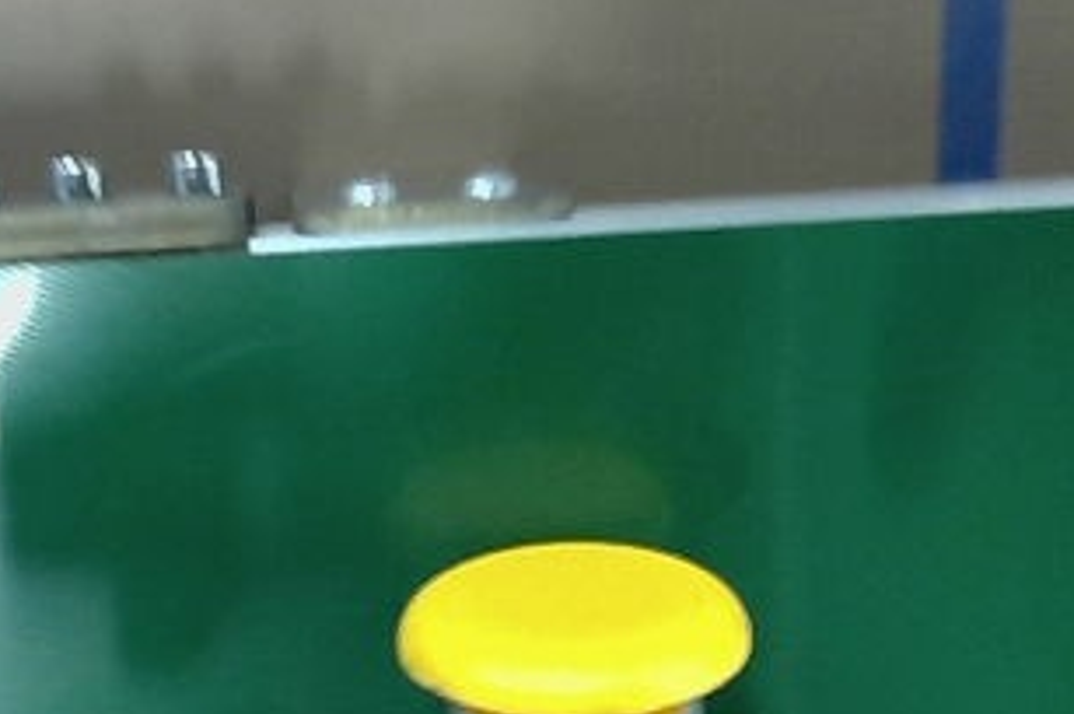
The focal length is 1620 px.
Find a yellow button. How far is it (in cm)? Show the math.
Location: (533, 635)
Endpoints: (400, 637), (750, 637)
Size in the image = 750 - 400 = 350 px
Physical size ≈ 4.2 cm
Distance from the camera = focal length × physical size / size in the image = 1620 × 4.2 / 350 = 19.4 cm
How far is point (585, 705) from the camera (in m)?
0.186
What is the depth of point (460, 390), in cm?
19.8
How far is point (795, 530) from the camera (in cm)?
20.2
